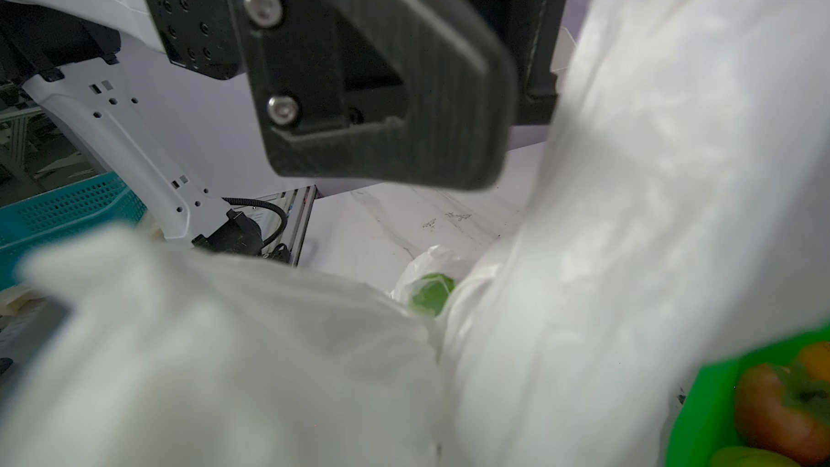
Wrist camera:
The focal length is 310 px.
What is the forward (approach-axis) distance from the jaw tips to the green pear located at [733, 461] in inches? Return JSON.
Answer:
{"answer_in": 1.9}
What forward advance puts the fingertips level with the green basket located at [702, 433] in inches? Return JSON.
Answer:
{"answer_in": 2.0}
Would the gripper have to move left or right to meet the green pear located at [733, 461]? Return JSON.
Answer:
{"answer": "right"}
